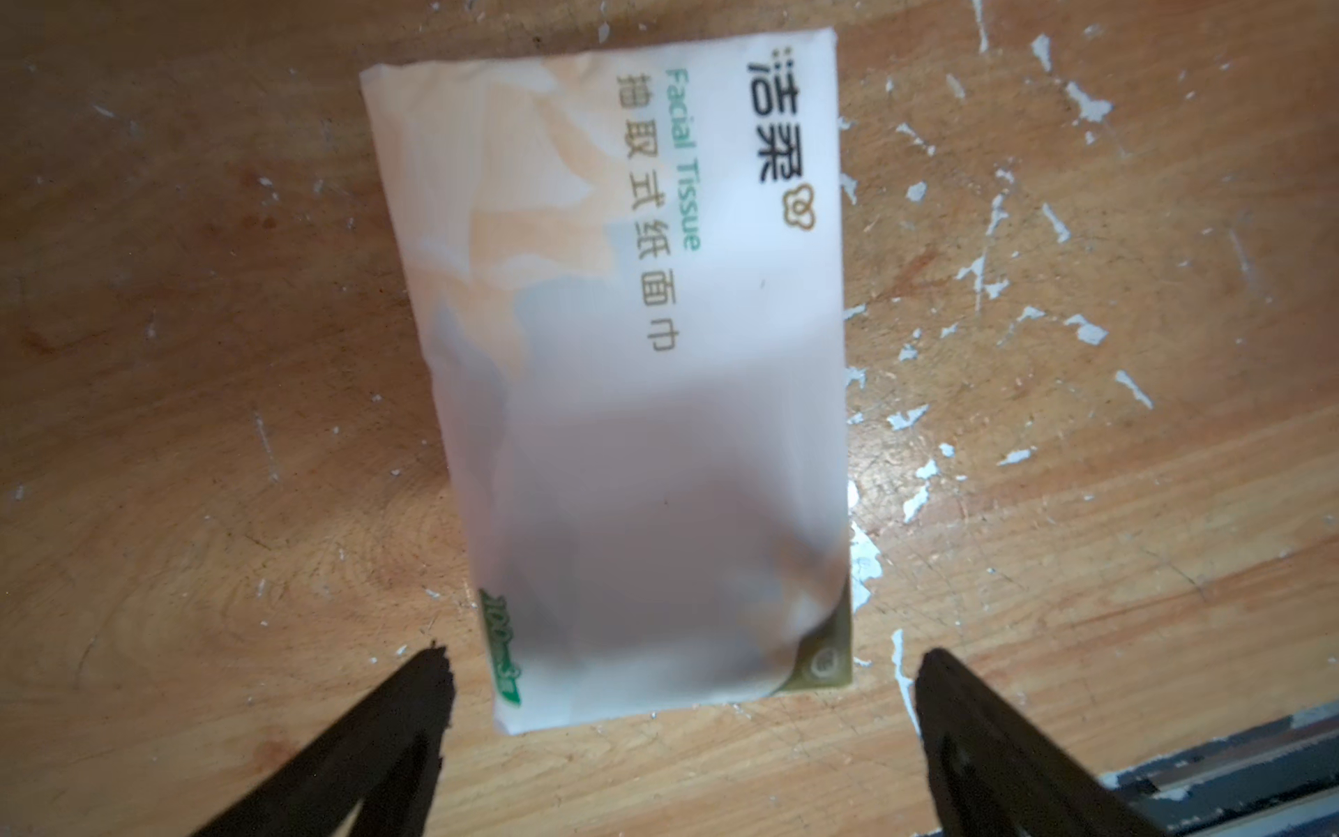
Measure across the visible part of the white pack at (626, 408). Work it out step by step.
Real span: about 12.5 cm
Edges: (598, 53), (651, 710)
Apparent span = sqrt((651 - 598)^2 + (710 - 53)^2) = 659 px
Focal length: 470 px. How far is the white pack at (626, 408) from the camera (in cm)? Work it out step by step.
Distance = focal length * real span / apparent span = 470 * 12.5 / 659 = 8.9 cm
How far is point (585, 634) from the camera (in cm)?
10.1
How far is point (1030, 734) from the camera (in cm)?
7.0
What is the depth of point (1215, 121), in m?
0.146
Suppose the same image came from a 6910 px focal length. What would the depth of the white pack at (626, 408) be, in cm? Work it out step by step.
Distance = focal length * real span / apparent span = 6910 * 12.5 / 659 = 131.1 cm
